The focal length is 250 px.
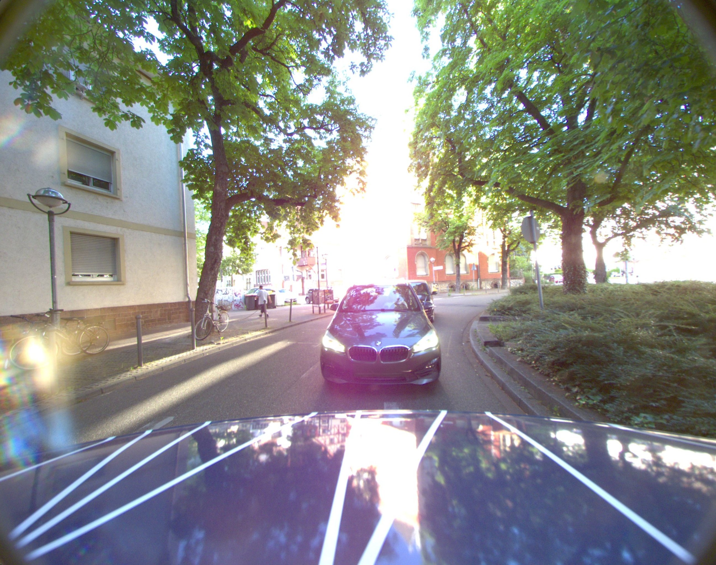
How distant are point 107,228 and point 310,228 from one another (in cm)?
681

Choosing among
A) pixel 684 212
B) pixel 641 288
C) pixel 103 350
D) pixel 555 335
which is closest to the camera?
pixel 555 335

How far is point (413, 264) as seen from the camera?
2702 cm

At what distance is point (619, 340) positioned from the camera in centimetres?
290

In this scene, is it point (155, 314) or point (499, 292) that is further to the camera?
point (499, 292)

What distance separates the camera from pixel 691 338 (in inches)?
110

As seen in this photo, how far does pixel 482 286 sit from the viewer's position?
102 ft

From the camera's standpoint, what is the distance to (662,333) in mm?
3054

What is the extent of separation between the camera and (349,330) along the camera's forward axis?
3853 mm

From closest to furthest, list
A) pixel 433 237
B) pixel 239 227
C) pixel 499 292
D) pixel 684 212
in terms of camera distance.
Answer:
pixel 239 227
pixel 684 212
pixel 499 292
pixel 433 237

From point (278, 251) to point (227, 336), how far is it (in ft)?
128

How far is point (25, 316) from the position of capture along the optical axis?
6.77m

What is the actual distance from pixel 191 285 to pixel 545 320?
1285 centimetres

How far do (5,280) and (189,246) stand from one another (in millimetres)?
5246

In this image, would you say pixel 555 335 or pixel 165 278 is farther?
pixel 165 278

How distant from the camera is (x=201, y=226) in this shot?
30.0m

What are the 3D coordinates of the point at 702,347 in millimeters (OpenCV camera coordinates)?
(3713, 670, 2719)

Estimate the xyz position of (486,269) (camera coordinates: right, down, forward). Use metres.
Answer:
(15.86, -1.95, 31.39)

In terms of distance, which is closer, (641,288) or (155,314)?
(641,288)

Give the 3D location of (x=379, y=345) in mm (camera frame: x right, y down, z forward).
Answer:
(273, 832, 3479)

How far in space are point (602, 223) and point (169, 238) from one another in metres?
23.4

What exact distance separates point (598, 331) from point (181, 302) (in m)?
13.2

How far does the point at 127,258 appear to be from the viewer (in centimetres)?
906
